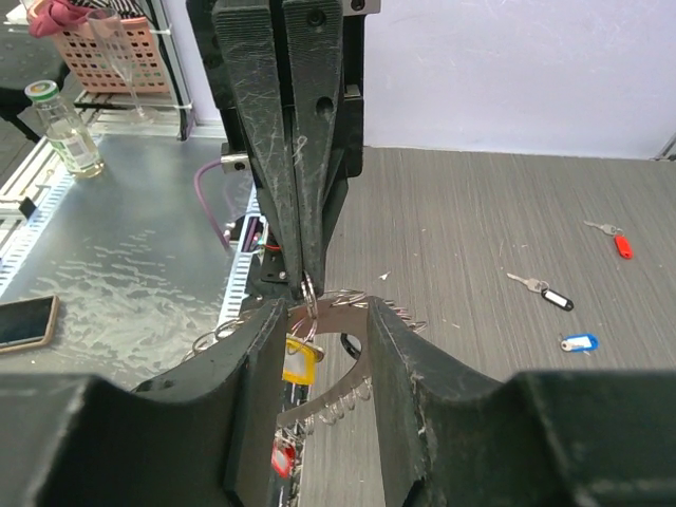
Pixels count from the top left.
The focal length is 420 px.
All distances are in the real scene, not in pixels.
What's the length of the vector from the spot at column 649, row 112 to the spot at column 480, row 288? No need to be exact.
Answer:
545mm.
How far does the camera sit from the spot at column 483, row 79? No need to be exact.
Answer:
777mm.
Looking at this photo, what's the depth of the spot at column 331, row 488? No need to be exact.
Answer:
464mm.
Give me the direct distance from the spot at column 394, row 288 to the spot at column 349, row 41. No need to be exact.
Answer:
468mm.
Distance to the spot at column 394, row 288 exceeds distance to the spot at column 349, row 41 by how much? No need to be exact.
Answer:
436mm.
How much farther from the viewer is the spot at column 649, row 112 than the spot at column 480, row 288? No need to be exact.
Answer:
174mm.
